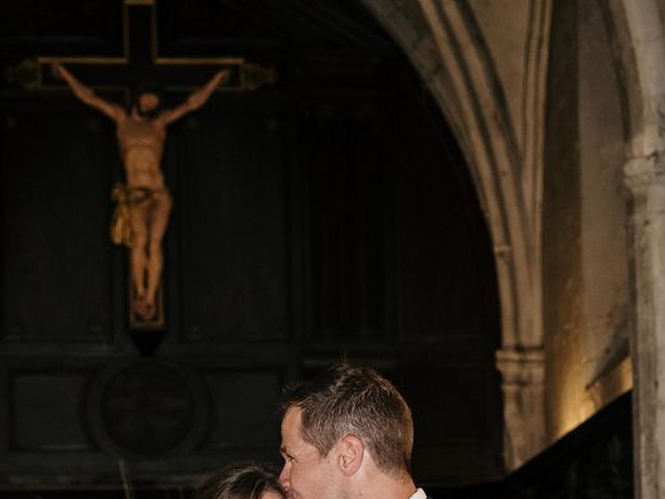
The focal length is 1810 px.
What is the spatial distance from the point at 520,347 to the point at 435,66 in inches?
80.0

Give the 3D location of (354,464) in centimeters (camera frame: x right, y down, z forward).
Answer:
(4, 36, 304)

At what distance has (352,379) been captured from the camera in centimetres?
309

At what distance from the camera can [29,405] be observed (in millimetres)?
13028

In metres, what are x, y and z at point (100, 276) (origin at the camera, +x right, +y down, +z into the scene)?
(-1.68, 0.20, 13.12)

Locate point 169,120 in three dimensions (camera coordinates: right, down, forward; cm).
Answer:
(-116, -92, 1291)

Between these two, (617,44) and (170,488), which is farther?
(170,488)

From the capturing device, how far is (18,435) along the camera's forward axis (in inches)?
510

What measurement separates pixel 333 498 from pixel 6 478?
10160 mm

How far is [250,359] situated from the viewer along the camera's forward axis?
1315 cm

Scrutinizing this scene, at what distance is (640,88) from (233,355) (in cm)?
623

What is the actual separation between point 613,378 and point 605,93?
178 centimetres

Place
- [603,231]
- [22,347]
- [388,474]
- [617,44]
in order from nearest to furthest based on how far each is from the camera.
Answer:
[388,474], [617,44], [603,231], [22,347]

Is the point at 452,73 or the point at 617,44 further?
the point at 452,73

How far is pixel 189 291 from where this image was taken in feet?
43.2

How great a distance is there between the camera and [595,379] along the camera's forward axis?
10849 millimetres

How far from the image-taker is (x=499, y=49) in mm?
12036

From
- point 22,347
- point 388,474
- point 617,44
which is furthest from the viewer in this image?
point 22,347

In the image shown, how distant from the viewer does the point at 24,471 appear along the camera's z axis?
12.9 meters

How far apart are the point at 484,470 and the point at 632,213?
5.82 meters

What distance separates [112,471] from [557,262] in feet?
11.7

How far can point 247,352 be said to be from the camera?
13.2m

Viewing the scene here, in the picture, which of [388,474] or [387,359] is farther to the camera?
[387,359]
